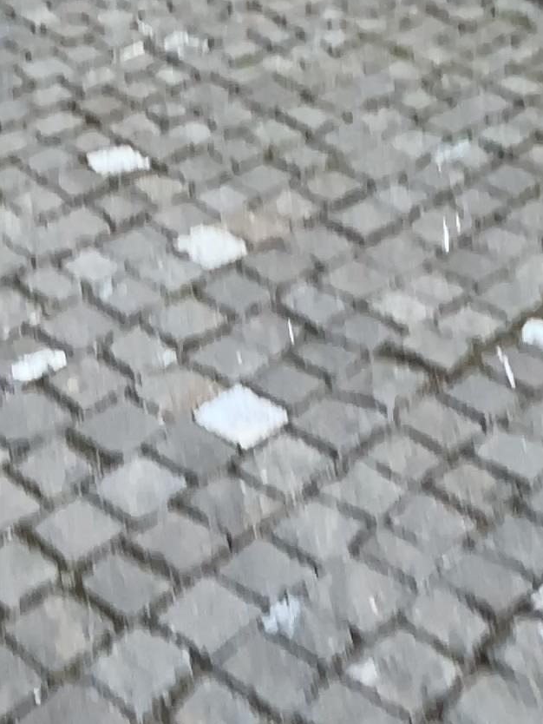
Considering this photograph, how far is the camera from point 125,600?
1.70 metres

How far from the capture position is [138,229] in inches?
95.5

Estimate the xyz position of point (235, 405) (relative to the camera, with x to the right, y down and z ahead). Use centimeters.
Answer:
(-5, 6, 202)

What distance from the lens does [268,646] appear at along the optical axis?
1.65 metres

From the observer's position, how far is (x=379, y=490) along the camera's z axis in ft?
6.21

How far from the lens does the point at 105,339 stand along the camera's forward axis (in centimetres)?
214

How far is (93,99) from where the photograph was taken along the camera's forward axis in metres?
2.82

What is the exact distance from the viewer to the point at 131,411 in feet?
6.57

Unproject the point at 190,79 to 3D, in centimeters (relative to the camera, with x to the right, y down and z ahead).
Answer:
(-17, -58, 291)

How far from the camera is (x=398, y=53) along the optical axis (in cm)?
305

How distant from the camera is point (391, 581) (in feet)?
5.76
